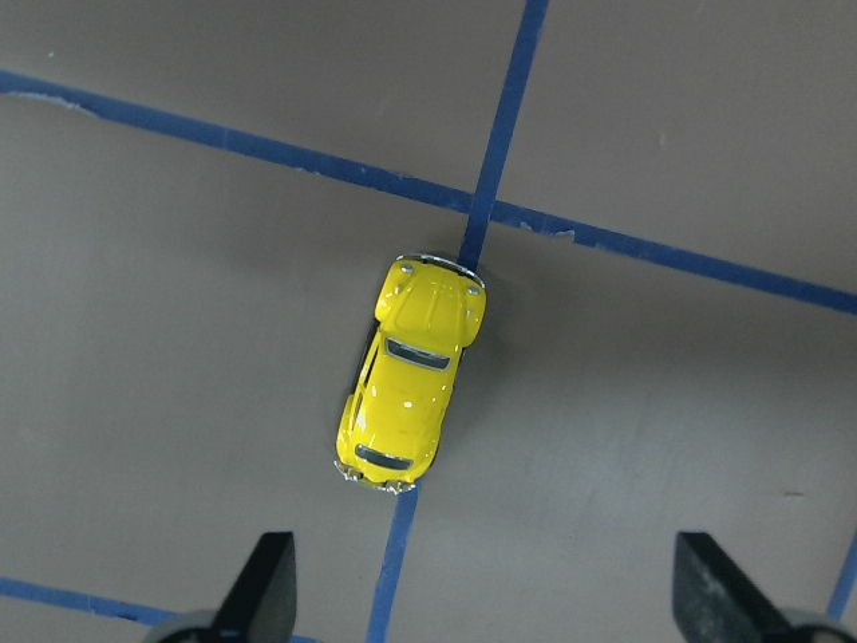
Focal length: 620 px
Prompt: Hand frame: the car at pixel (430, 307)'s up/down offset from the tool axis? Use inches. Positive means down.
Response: -2.1

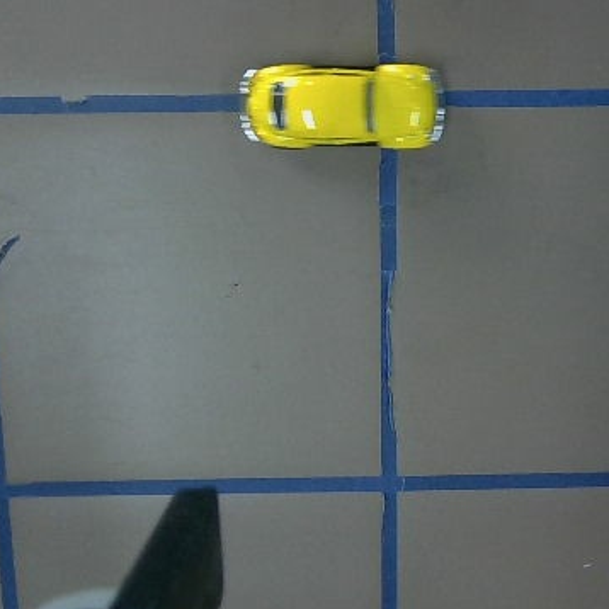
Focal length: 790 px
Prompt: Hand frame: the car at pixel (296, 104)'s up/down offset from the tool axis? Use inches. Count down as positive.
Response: -3.5

